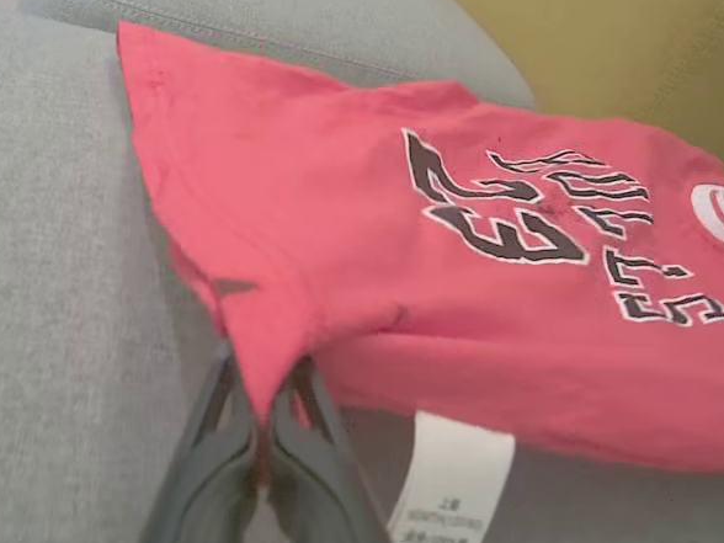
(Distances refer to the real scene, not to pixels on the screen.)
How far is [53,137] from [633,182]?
267 mm

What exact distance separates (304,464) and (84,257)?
0.15 m

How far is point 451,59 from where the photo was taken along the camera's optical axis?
66.9cm

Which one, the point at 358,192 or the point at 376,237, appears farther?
the point at 358,192

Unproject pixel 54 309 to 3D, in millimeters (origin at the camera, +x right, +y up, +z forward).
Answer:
(-95, -12, 175)

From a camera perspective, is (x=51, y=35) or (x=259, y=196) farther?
(x=51, y=35)

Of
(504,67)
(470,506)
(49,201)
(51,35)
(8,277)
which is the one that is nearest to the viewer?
(470,506)

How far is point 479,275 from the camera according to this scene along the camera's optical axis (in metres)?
0.22

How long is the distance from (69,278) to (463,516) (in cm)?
13.9

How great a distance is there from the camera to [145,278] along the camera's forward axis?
7.83 inches

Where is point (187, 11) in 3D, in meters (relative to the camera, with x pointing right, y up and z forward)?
(-0.153, 0.229, 0.520)

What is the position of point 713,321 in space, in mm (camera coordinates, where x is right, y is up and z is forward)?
(131, -20, 248)

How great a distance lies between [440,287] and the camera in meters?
0.20

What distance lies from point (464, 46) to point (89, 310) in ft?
2.07

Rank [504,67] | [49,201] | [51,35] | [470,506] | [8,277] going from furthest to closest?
[504,67]
[51,35]
[49,201]
[8,277]
[470,506]

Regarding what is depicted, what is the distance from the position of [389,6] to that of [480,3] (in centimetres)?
30.8

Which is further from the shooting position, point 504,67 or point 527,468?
point 504,67

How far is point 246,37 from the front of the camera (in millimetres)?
540

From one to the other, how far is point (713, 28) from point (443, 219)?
0.56 metres

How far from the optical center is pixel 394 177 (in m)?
0.25

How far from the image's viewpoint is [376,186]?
239 mm

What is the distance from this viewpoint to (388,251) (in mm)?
205

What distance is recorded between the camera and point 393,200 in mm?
237
